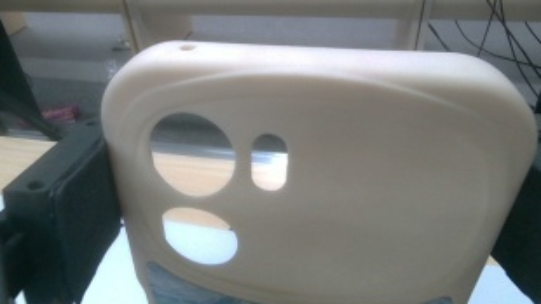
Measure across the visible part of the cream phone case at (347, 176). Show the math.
Physical size ≈ 8.0 cm
Edge pixels: (116, 176), (524, 176)
Size in pixels = 524 − 116 = 408 px
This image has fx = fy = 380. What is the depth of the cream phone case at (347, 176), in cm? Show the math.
Distance from the camera = focal length × physical size / size in pixels = 380 × 8.0 / 408 = 7.5 cm
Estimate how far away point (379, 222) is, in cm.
7.4
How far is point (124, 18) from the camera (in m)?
1.662
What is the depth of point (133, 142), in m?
0.077
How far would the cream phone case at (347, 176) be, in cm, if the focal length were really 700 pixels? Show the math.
Distance from the camera = focal length × physical size / size in pixels = 700 × 8.0 / 408 = 13.7 cm
